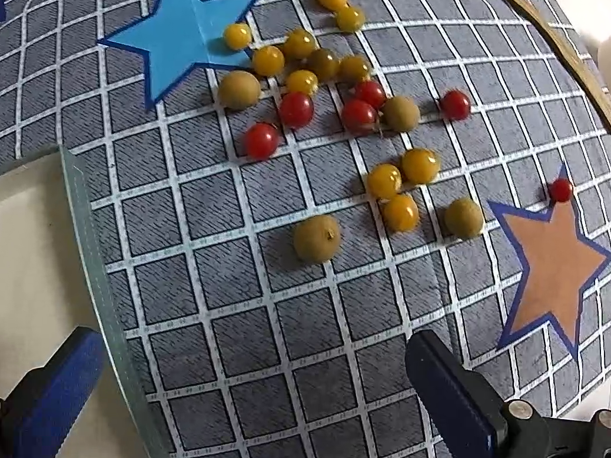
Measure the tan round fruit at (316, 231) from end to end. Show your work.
Actual size ≈ 2.6 cm
Opposite edges: (316, 215), (316, 262)
Size in pixels = 262 - 215 = 47 px
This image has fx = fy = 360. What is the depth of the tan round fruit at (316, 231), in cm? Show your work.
Depth = focal length × actual size / size in pixels = 360 × 2.6 / 47 = 19.9 cm
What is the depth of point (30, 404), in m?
0.068
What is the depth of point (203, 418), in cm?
19.8
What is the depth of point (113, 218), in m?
0.220
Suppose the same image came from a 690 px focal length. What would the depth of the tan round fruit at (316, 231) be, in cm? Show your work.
Depth = focal length × actual size / size in pixels = 690 × 2.6 / 47 = 38.2 cm
